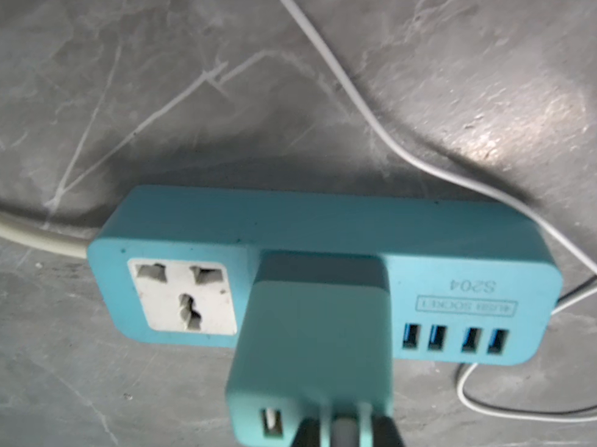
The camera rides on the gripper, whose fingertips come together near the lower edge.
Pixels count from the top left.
Tell me how far the end effector's fingertips are from the charging plug @ [311, 364]. Give it in centimeters. Leave out the unit.
1.7
